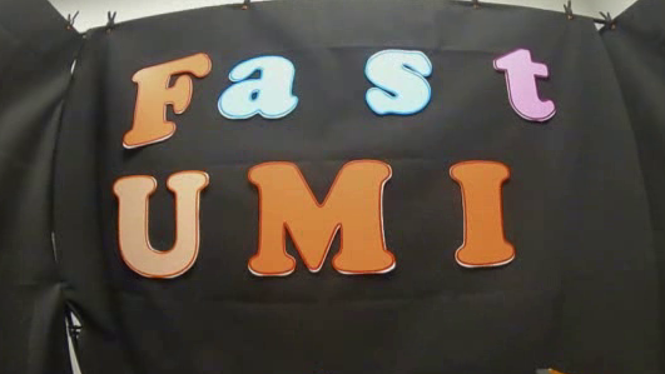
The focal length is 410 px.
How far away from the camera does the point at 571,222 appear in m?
1.036

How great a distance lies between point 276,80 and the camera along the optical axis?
1262mm

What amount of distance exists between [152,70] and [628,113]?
1.675 metres

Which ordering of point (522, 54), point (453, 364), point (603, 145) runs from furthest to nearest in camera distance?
point (522, 54) → point (603, 145) → point (453, 364)

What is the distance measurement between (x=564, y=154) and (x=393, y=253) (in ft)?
2.085

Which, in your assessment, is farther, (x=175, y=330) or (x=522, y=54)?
(x=522, y=54)

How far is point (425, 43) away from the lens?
129.4 cm

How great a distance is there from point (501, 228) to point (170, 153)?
39.87 inches

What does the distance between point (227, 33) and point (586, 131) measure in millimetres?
1300

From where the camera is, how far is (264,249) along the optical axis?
42.77 inches

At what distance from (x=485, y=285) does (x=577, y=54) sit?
1.044m

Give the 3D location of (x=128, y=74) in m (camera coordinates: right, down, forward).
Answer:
(-0.778, -0.474, 1.334)

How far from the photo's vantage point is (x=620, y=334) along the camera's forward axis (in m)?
0.895

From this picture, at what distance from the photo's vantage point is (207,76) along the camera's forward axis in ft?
4.257

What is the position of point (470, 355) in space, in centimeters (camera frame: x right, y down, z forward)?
(34.6, 51.6, 95.6)

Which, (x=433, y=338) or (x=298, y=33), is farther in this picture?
(x=298, y=33)

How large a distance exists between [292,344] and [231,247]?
342 mm

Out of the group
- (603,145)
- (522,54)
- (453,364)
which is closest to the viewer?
(453,364)

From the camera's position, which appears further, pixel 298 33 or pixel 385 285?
pixel 298 33

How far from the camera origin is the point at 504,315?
0.977m

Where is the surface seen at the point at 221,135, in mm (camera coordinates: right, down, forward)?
(-343, -178, 1208)

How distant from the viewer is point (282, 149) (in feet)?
3.850

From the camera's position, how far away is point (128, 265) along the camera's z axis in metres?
1.146
